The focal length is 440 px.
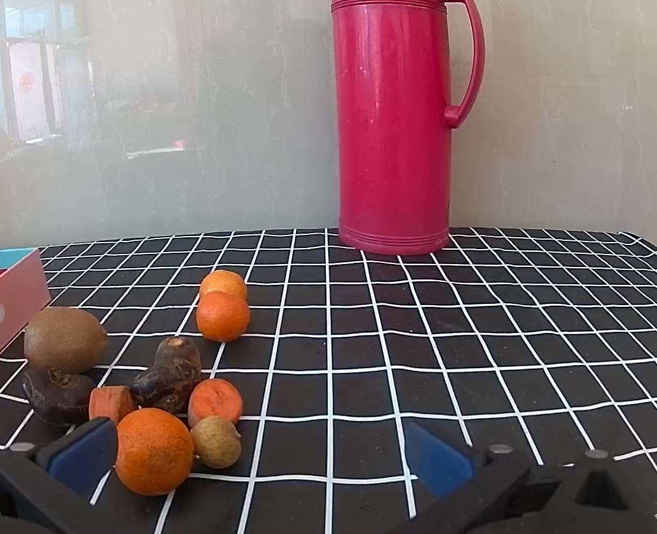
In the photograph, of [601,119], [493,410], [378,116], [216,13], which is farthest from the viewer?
[601,119]

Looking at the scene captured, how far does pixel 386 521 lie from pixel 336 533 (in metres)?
0.023

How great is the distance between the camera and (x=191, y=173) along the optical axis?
0.557 m

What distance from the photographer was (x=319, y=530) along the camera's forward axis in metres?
0.166

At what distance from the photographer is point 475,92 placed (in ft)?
1.356

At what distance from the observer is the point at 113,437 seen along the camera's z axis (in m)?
0.110

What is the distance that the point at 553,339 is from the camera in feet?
1.024

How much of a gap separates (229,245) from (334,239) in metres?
0.122

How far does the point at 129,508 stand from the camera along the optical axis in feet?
0.551

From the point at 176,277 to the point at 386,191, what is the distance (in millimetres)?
232

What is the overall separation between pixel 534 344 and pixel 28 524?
0.329m

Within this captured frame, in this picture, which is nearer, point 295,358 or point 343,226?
point 295,358

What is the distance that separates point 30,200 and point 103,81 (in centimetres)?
21.7

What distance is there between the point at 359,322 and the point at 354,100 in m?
0.243

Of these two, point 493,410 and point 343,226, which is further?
point 343,226

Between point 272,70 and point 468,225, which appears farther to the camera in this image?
point 468,225

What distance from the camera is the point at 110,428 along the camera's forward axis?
4.29 inches

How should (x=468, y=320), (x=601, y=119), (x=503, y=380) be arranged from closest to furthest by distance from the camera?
(x=503, y=380) → (x=468, y=320) → (x=601, y=119)

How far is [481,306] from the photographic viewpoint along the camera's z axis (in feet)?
1.189

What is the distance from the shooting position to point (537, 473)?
7.9cm

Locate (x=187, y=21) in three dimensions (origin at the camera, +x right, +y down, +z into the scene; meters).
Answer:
(-0.166, -0.321, 0.484)

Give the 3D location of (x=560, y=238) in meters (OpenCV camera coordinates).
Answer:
(0.313, -0.046, 0.537)

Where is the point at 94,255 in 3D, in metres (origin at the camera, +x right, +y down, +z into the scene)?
(-0.282, -0.020, 0.487)
